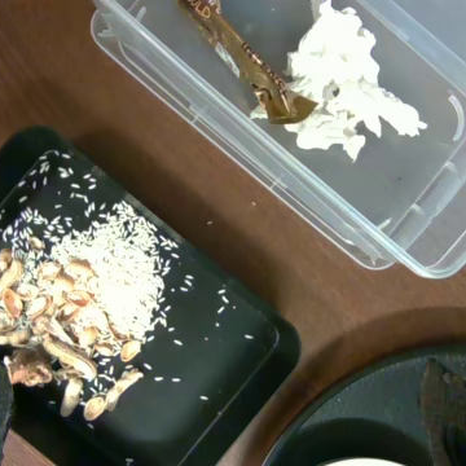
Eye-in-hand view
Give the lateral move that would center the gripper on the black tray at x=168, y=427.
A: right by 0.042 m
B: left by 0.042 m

B

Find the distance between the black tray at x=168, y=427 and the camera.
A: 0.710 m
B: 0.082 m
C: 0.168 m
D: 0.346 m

D

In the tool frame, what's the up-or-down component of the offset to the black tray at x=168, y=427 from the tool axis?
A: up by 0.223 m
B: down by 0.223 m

B

